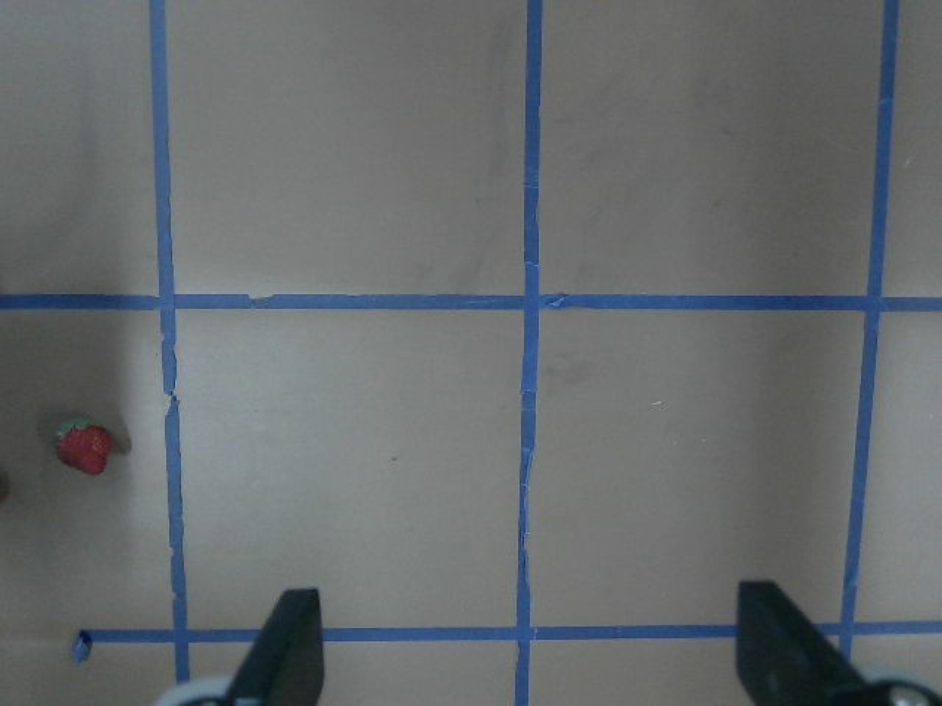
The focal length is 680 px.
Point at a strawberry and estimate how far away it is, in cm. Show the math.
Pixel: (83, 441)
Opposite edges: (58, 434), (108, 455)
Apparent size = √((108 - 58)² + (455 - 434)²) = 54 px
True size ≈ 3.3 cm
Depth = focal length · true size / apparent size = 680 · 3.3 / 54 = 41.6 cm
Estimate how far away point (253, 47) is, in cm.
43.5
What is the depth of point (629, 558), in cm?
48.4
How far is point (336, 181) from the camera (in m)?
0.447
